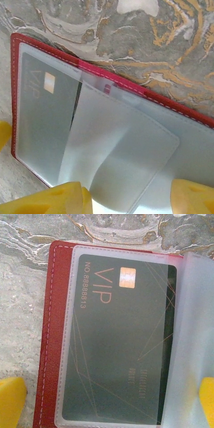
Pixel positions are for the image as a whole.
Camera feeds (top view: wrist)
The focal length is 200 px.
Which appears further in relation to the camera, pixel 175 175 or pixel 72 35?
pixel 72 35

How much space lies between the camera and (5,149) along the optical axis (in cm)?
20.3

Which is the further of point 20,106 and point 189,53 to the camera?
point 20,106

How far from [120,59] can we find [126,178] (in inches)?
2.54

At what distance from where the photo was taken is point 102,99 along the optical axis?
0.111 meters

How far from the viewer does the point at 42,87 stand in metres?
0.141

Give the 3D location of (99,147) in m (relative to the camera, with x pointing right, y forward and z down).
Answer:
(-0.004, 0.119, 0.024)

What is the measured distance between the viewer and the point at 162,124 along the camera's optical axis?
0.302 ft

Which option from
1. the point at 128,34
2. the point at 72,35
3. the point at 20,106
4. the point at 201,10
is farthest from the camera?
the point at 20,106

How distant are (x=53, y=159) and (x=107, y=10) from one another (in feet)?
0.355

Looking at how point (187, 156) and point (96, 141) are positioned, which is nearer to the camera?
point (187, 156)

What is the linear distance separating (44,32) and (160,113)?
0.090 meters

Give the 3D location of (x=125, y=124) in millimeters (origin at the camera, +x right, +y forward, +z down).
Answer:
(9, 105, 9)

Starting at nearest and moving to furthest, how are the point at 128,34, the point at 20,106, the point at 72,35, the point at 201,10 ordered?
the point at 201,10
the point at 128,34
the point at 72,35
the point at 20,106

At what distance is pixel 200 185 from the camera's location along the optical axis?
7.8 cm

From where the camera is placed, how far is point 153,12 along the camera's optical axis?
0.286 feet

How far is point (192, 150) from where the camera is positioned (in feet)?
0.282

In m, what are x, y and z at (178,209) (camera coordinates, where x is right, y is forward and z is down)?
(0.029, 0.079, 0.042)

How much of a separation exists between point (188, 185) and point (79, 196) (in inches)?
1.85

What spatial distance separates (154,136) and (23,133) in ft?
0.388

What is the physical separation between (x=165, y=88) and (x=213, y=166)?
0.039 meters

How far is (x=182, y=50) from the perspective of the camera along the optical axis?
8.3cm

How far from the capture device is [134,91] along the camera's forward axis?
3.89 inches
